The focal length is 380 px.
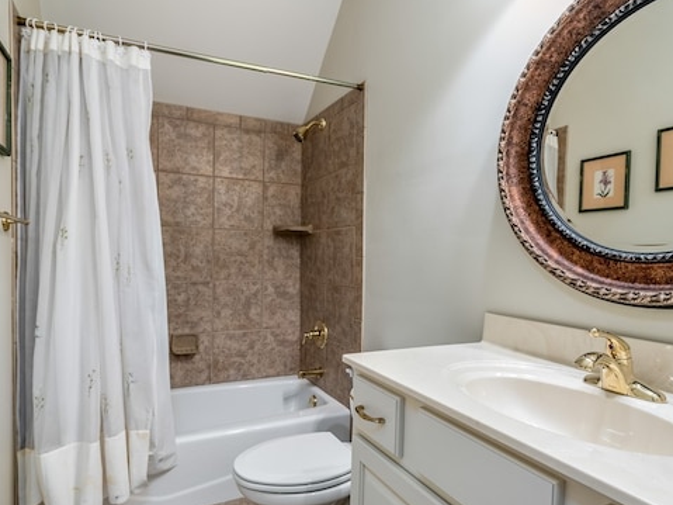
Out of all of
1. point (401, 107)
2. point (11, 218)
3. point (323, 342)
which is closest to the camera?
point (11, 218)

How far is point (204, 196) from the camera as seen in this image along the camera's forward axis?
237cm

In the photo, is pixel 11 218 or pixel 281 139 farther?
pixel 281 139

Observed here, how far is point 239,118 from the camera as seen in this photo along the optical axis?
97.5 inches

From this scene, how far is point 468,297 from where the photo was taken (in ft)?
4.30

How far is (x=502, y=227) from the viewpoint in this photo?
3.95 ft

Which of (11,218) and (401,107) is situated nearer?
(11,218)

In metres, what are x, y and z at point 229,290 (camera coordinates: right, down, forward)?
(-0.71, 0.26, 2.44)

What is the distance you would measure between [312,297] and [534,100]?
1660mm

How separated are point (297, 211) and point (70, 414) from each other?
5.72 ft

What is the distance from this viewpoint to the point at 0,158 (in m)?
1.22

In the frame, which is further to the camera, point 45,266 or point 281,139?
point 281,139

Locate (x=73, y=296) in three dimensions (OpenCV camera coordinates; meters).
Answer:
(-1.00, 0.17, 1.37)

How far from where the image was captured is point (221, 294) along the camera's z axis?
2.42m

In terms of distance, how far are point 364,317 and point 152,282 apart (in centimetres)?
100

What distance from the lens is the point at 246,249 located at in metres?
2.50

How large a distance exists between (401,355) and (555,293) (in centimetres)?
45

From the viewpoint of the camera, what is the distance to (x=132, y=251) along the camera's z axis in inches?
59.9

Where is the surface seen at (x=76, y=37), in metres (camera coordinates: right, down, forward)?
(-1.02, -0.84, 1.46)

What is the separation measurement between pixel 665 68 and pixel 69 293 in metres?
1.87

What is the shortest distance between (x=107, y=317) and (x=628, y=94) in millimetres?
1758

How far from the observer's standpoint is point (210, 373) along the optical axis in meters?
2.36

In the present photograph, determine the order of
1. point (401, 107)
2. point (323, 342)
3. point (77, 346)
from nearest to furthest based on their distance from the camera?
point (77, 346) → point (401, 107) → point (323, 342)
